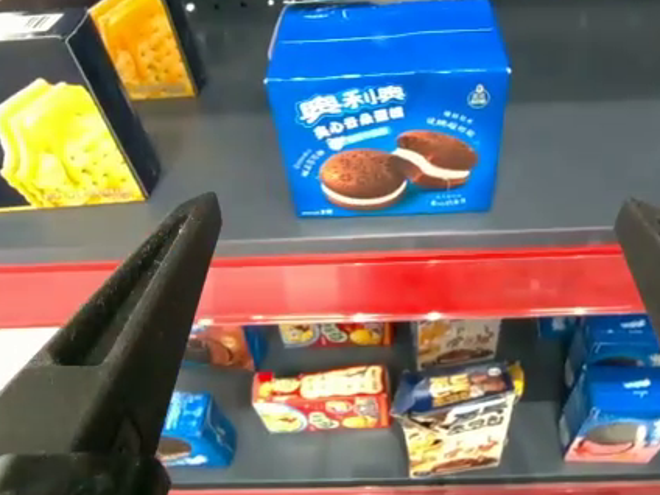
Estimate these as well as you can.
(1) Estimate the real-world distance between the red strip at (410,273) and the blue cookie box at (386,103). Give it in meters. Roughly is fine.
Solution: 0.09 m.
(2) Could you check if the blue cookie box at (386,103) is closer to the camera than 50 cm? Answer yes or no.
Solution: Yes.
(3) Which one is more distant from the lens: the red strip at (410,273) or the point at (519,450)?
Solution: The point at (519,450).
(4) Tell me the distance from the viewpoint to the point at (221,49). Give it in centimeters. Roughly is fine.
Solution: 40 cm.
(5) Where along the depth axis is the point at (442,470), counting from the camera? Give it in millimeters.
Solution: 524 mm.
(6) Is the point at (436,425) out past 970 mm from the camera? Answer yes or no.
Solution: No.
